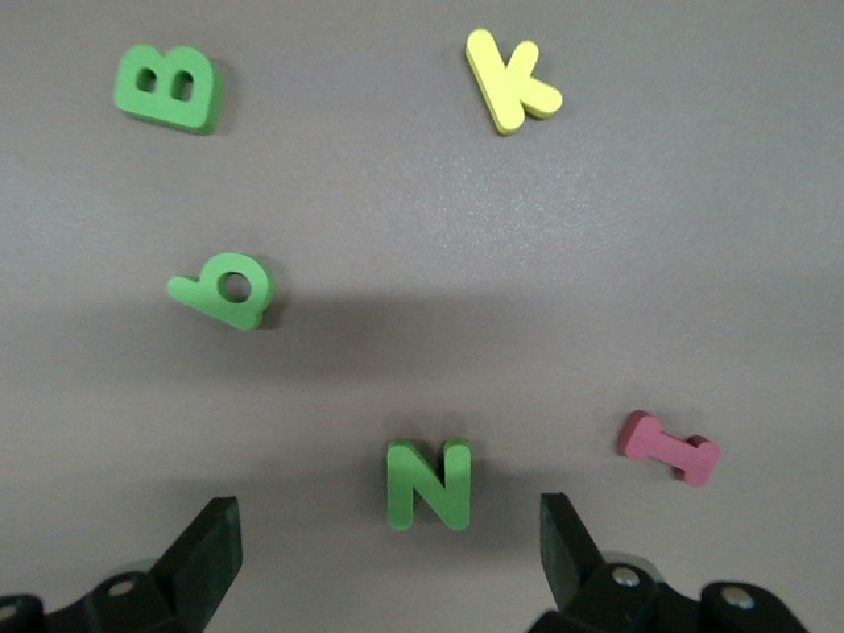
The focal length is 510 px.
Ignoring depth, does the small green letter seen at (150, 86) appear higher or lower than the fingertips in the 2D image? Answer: higher
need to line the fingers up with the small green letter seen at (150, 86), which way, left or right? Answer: left
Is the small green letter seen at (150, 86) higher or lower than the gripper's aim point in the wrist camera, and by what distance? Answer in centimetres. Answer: up by 13.6 cm
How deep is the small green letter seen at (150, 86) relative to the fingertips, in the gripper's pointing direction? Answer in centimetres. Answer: 2.3 cm
